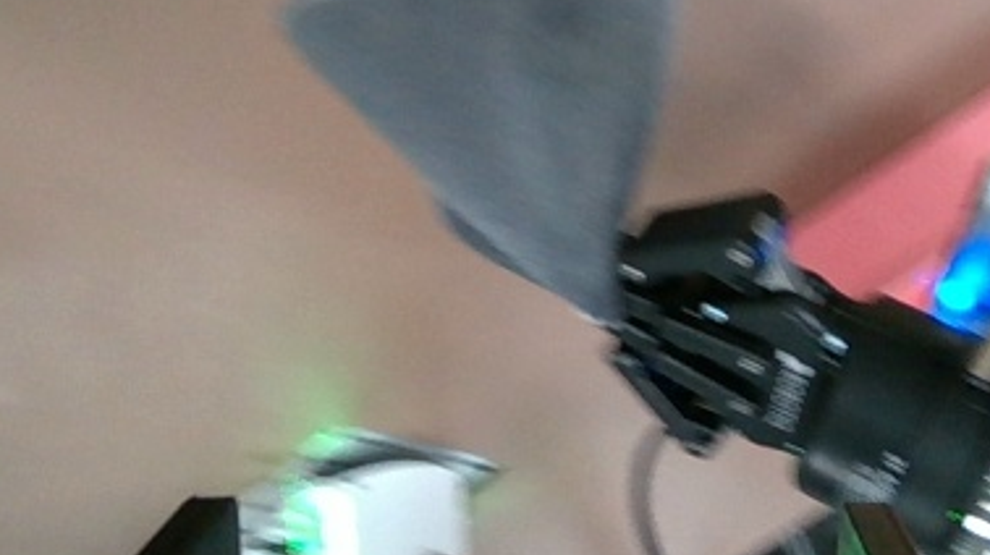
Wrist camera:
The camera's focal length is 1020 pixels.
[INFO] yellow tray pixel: Not in this picture
[INFO] tool-frame planar gripper move to the cloth at column 522, row 87: Left 23 millimeters / up 61 millimeters
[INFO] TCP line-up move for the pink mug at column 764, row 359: Pink mug not found
